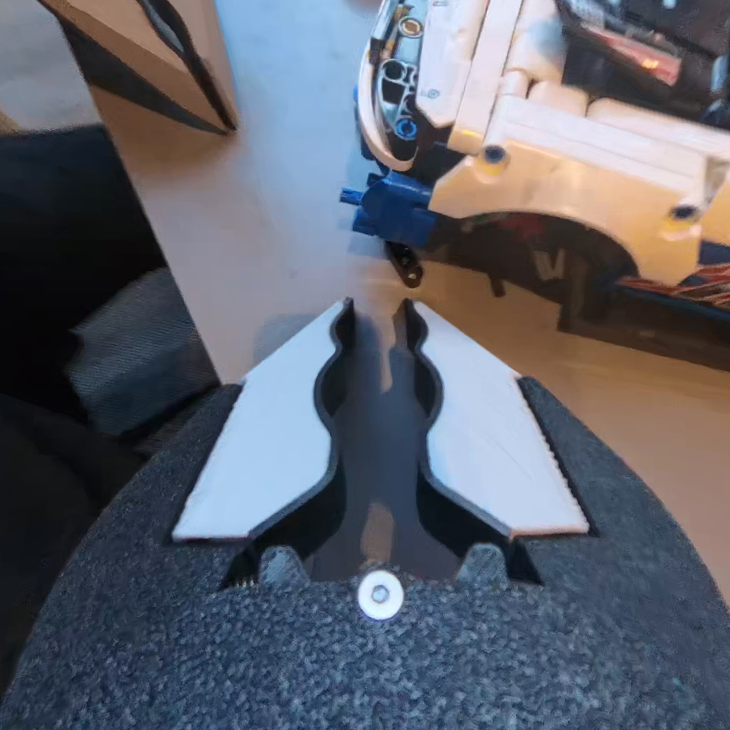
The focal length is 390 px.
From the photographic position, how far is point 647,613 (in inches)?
2.11

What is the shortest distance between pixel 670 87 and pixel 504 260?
0.244ft

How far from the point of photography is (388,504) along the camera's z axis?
0.145 m

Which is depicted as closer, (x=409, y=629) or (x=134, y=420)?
(x=409, y=629)

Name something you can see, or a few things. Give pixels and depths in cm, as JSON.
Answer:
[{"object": "blue corner block", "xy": [392, 210], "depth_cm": 11.5}, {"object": "small black beam", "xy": [405, 264], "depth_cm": 15.7}]

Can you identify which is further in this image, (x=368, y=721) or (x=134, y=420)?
(x=134, y=420)

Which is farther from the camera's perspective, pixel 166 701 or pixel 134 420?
pixel 134 420

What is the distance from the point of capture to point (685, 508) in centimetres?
14.0

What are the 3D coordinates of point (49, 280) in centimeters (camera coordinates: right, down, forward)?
(-24.8, -6.8, 32.0)

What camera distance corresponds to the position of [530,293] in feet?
0.508

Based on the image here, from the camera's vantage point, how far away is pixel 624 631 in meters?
0.049

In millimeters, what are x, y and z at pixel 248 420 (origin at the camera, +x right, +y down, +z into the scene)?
(-25, 12, 86)

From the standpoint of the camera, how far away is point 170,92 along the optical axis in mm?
153

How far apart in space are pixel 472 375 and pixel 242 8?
0.695 ft

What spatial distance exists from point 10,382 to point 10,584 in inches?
6.46

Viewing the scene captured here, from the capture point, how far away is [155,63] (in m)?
0.143

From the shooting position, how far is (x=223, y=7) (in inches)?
7.19

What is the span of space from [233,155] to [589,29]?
0.139 meters
